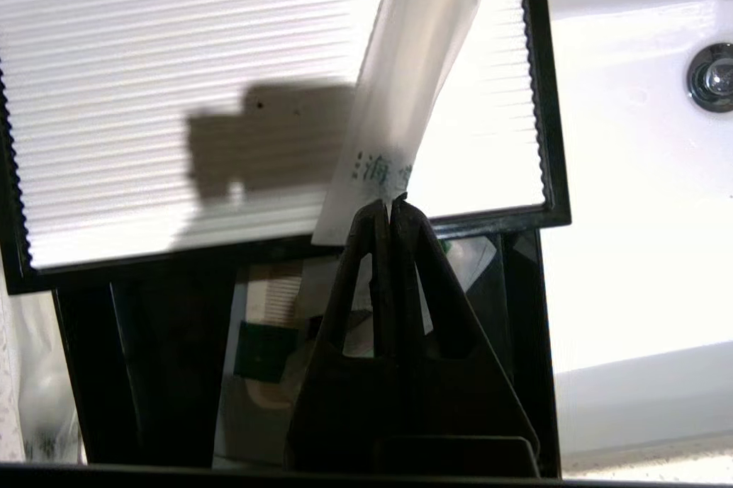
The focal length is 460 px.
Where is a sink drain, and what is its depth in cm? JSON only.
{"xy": [723, 69], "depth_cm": 38.2}
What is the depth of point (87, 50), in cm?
17.3
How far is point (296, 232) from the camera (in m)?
0.177
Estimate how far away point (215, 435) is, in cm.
23.1
